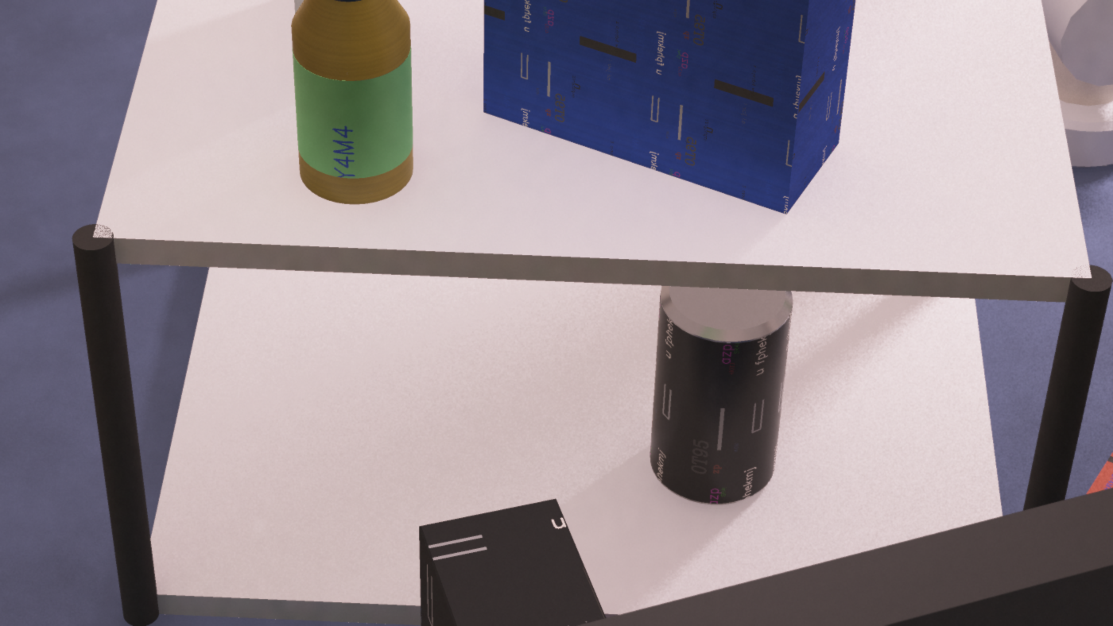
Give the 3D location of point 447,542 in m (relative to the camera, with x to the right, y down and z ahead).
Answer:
(-0.047, 0.099, 1.096)

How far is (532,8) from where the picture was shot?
1.141m

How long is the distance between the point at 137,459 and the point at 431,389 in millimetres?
225

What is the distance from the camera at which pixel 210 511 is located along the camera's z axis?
1.318 meters

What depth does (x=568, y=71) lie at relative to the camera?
1153mm

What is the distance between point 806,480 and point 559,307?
0.187m

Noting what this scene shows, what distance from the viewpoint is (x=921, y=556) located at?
532 millimetres

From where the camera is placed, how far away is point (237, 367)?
1.400 meters

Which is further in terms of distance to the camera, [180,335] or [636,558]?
[180,335]

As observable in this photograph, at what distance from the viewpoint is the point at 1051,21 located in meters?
1.519

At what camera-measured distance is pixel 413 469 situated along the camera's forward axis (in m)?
1.344

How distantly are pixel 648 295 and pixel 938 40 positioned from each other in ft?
0.901

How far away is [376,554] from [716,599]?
0.788 m

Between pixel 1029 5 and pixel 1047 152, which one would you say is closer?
pixel 1047 152

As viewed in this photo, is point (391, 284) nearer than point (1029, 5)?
No

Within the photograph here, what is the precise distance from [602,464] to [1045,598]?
82.3 centimetres

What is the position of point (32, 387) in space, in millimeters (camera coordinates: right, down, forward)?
(-288, 41, 1406)

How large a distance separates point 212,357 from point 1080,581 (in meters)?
0.924

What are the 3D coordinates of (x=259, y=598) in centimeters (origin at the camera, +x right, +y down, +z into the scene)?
(-14.8, 14.2, 127.4)

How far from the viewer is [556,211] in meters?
1.141

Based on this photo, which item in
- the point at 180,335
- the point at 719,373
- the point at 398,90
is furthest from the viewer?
the point at 180,335

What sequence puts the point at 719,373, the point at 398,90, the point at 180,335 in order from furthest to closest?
the point at 180,335 → the point at 719,373 → the point at 398,90

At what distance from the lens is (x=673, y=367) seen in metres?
1.276
